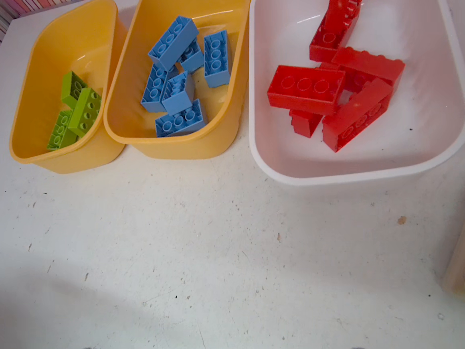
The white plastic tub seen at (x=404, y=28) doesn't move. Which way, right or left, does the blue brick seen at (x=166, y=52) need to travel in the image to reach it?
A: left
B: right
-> B
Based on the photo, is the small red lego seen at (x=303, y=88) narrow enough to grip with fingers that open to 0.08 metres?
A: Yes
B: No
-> A
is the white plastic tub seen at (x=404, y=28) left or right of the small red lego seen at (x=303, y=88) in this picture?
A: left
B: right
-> B
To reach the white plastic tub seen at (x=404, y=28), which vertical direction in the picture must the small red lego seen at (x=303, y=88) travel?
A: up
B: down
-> A
